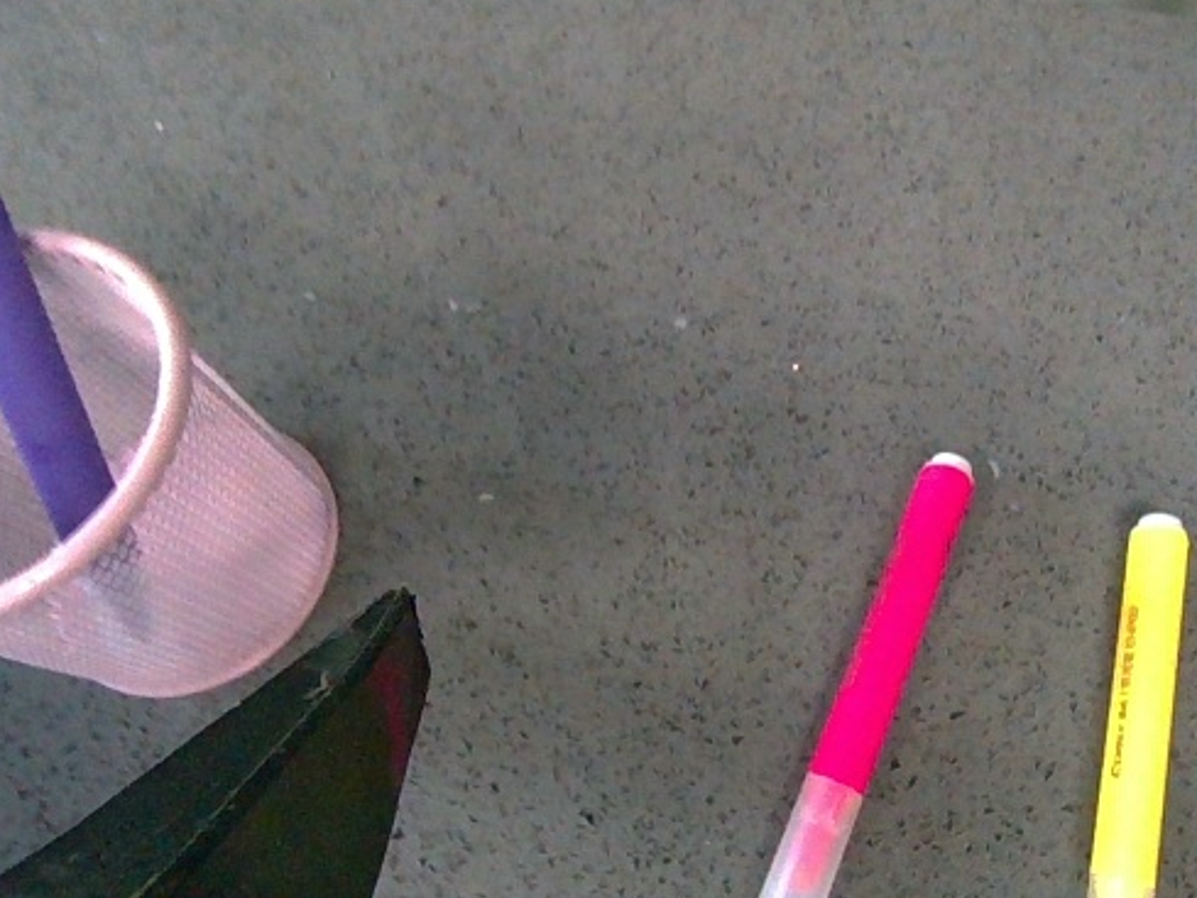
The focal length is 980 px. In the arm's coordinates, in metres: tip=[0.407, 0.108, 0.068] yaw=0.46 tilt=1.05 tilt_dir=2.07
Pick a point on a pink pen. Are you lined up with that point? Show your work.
Pink pen: at (799, 884)
Where the gripper would land if lowered straight down: (793, 822)
Error right in the image ≈ 0.001 m
Error up in the image ≈ -0.014 m
Image right, in the arm's axes = (cos(yaw), sin(yaw)) = (cos(0.46), sin(0.46)) = (0.896, 0.444)
Image up, in the arm's axes = (-sin(yaw), cos(yaw)) = (-0.444, 0.896)
Move = error right · image right + error up · image up = 0.001 · (0.896, 0.444) + (-0.014) · (-0.444, 0.896) = (0.007, -0.012) m
Goal = tip + move = (0.407, 0.108) + (0.007, -0.012) = (0.414, 0.096) m
Length of the move = √(0.007² + (-0.012)²) = 0.014 m
Lined up (within 0.02 m)? 0.014 < 0.02, so yes
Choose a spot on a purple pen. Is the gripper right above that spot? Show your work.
Purple pen: at (3, 319)
Where the gripper would land if lowered straight down: (793, 822)
Error right in the image ≈ -0.162 m
Error up in the image ≈ 0.083 m
Image right, in the arm's axes = (cos(yaw), sin(yaw)) = (cos(0.46), sin(0.46)) = (0.896, 0.444)
Image up, in the arm's axes = (-sin(yaw), cos(yaw)) = (-0.444, 0.896)
Move = error right · image right + error up · image up = -0.162 · (0.896, 0.444) + 0.083 · (-0.444, 0.896) = (-0.182, 0.002) m
Goal = tip + move = (0.407, 0.108) + (-0.182, 0.002) = (0.225, 0.110) m
Length of the move = √((-0.182)² + 0.002²) = 0.182 m
Lined up (within 0.02 m)? 0.182 ≥ 0.02, so no
